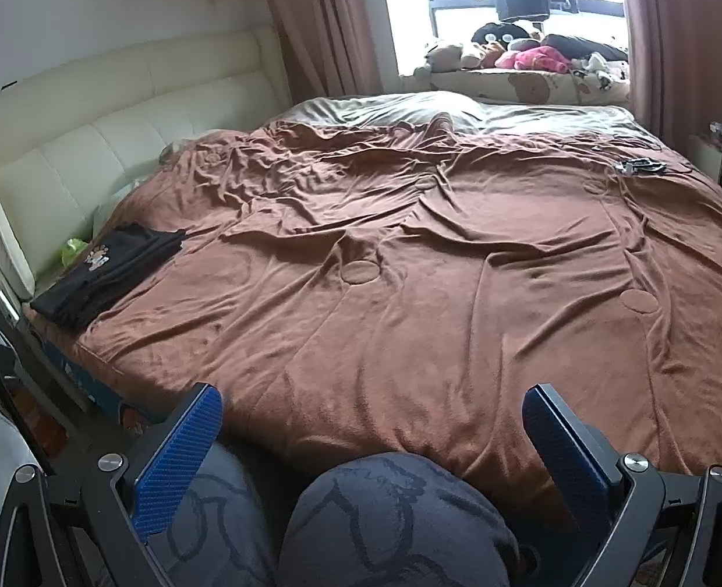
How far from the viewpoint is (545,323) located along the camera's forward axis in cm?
29.7

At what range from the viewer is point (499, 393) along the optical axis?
249 millimetres

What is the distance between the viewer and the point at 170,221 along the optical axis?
0.640 meters

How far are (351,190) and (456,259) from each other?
280 mm

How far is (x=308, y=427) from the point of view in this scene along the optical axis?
0.254 meters

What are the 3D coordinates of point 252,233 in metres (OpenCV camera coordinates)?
(-0.155, -0.085, 0.511)

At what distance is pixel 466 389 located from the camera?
0.259m

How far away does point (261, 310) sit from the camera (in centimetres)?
37.0

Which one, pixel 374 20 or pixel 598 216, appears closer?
pixel 598 216

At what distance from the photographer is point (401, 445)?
0.231 meters

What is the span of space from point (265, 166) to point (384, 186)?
31.3 cm

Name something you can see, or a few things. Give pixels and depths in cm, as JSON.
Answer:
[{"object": "brown wrinkled blanket", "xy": [435, 269], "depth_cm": 38.7}]

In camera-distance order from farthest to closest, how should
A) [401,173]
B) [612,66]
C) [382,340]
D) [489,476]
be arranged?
[612,66], [401,173], [382,340], [489,476]

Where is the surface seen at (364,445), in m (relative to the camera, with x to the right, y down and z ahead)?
(0.002, 0.103, 0.236)

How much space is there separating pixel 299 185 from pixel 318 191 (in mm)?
61

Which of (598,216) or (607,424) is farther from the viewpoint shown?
(598,216)

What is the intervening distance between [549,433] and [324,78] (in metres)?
1.799

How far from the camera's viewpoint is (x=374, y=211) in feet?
1.722
